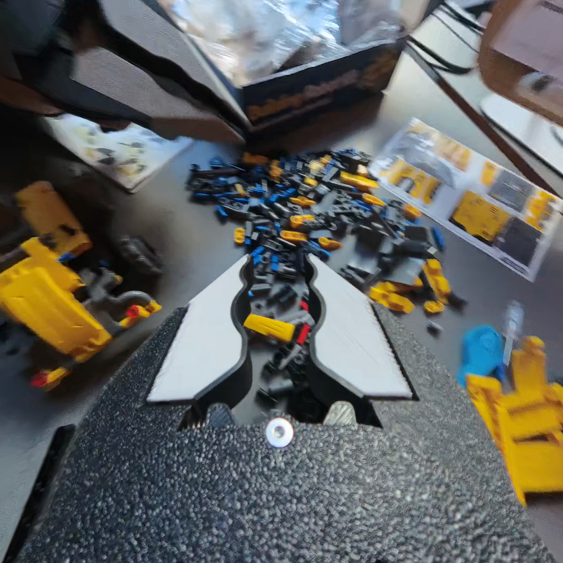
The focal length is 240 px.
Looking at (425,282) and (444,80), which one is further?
(444,80)

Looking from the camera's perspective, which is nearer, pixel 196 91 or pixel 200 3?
pixel 196 91

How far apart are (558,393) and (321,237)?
212 mm

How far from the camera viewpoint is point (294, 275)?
206 millimetres

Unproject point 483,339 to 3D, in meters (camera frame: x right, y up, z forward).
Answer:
(0.163, -0.047, 0.191)

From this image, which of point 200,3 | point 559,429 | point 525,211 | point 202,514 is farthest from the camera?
point 200,3

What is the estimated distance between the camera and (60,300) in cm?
14.4

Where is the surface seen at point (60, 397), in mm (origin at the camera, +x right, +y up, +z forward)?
(-153, -81, 164)

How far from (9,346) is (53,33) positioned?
0.587 feet

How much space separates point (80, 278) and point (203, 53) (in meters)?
0.18

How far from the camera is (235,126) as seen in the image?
0.587ft

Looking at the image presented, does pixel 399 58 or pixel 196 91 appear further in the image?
pixel 399 58

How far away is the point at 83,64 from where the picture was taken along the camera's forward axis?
135mm

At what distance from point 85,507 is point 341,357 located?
6.5 cm

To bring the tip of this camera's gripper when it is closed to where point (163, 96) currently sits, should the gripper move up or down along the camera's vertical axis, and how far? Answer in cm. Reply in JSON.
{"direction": "up", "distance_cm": 10.4}

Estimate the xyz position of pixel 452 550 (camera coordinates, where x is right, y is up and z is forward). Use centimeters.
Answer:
(2.7, -4.3, 3.7)

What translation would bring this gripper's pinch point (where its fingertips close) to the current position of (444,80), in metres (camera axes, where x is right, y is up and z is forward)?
(0.233, 0.271, 0.183)

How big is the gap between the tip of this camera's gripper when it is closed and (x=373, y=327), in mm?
82

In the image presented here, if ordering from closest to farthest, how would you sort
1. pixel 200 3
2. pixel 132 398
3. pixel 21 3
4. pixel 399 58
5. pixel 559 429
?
pixel 132 398
pixel 21 3
pixel 559 429
pixel 399 58
pixel 200 3

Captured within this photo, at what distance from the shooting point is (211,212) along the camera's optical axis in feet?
0.75

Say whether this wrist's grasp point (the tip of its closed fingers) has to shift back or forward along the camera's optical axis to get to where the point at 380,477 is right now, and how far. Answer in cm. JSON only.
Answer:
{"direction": "back", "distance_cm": 10.8}

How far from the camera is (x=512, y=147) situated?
0.29m

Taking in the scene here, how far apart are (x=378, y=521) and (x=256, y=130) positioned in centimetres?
28.5

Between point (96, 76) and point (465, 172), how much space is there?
346 mm

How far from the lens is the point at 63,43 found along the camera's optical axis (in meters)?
0.13

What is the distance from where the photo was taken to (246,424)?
0.17 m

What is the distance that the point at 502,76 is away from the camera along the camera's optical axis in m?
0.23
